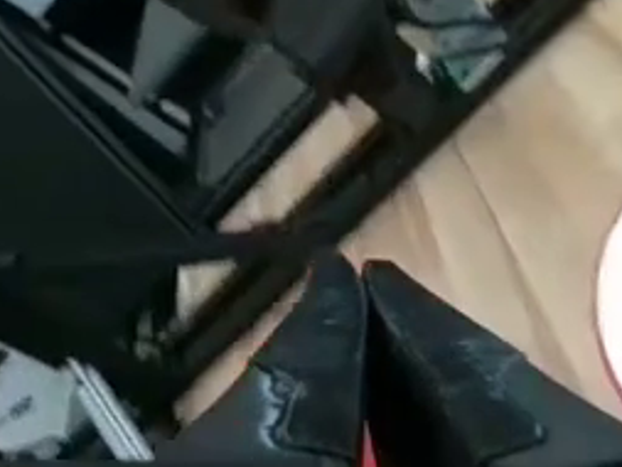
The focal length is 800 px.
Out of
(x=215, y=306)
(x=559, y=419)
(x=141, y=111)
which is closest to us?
(x=559, y=419)

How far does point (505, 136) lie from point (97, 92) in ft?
9.322

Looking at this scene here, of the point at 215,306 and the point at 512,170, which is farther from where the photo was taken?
the point at 215,306

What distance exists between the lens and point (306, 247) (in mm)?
663

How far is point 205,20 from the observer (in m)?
0.183

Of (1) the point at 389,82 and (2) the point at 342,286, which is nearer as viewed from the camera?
(2) the point at 342,286

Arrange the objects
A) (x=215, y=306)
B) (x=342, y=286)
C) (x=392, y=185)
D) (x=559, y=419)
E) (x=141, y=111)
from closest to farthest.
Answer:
(x=559, y=419) → (x=342, y=286) → (x=392, y=185) → (x=215, y=306) → (x=141, y=111)

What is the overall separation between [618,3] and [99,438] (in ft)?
2.067

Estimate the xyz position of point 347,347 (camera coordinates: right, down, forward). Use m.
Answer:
(0.004, 0.011, 0.078)

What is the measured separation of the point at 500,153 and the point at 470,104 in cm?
6.1

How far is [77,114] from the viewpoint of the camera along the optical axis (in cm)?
274.4

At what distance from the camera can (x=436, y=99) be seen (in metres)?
0.606

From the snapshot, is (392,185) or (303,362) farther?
(392,185)

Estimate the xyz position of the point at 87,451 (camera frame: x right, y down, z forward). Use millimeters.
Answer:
(-230, 222, 829)

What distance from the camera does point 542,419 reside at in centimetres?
6.5

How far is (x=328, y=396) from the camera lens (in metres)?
0.068

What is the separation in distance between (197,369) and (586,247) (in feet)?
1.311

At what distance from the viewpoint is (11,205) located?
2.871m

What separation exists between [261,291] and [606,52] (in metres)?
0.341

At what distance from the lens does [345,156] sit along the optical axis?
68.8cm

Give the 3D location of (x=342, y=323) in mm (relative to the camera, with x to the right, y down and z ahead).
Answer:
(3, 9, 84)

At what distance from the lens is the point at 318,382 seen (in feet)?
0.234

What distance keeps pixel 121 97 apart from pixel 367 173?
2823 mm
